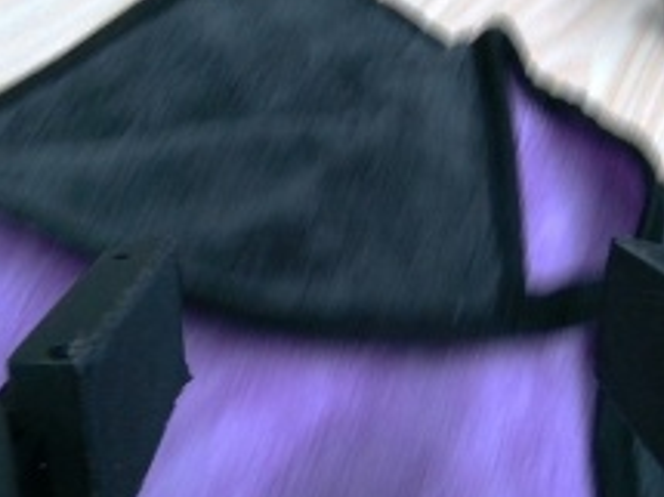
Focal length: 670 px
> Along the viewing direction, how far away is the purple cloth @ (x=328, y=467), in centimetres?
14.8 cm
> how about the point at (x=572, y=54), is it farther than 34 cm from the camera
no
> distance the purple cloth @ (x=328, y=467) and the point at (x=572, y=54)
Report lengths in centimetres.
19.7 cm
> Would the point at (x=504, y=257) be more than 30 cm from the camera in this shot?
no
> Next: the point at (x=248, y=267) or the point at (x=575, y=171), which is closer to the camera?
the point at (x=248, y=267)
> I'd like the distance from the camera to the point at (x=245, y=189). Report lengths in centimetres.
18.9 cm
